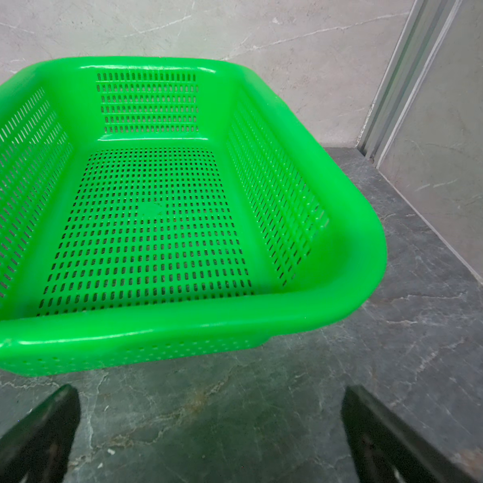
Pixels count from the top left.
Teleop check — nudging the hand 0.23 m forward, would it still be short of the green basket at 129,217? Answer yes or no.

No

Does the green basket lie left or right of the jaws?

The answer is left.

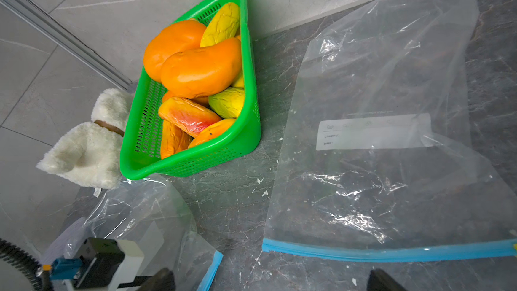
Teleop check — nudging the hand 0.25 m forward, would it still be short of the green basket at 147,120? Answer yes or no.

Yes

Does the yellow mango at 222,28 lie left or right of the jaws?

The answer is left.

